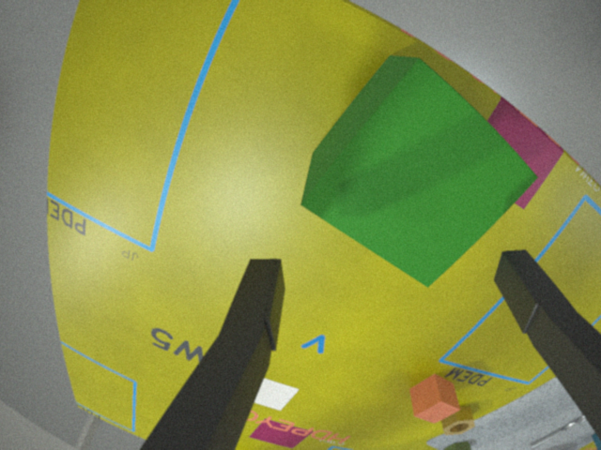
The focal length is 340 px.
Q1. Is the block at 413,171 nearer the camera than the nut at 456,419, or is it the reverse?
A1. It looks like the block is nearer.

Q2. I need to know: is the point at 20,331 over 820 mm from the camera? Write 1 for yes and 0 for no.
A2. 1

Q3. Out of the point at 541,441 and the point at 331,341, which one is the farther away?
A3. the point at 541,441

Q4. depth from camera for the point at 223,91
(in millimetres)
A4. Somewhere near 154 mm.

Q5. So how far away from us is the point at 297,63 in this picture, in millimetres?
A5. 144 mm from the camera.

Q6. Tell me how far it is between the nut at 456,419 and the block at 413,171. (in millimetres)
A6. The distance is about 280 mm.

